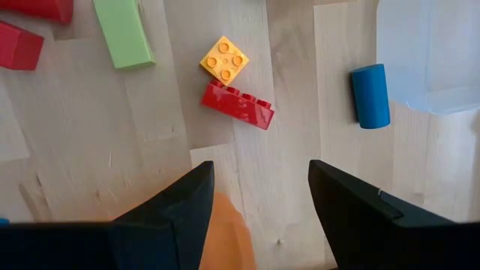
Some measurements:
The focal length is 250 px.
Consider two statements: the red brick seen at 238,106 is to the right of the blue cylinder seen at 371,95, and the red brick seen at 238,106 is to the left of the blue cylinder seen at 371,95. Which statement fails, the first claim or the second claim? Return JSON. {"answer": "the first claim"}
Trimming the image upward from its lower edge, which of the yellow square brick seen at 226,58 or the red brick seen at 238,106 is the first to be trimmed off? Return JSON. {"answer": "the red brick"}
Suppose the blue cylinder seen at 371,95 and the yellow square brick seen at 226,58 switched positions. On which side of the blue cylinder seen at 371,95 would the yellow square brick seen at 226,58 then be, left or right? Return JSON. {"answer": "right"}
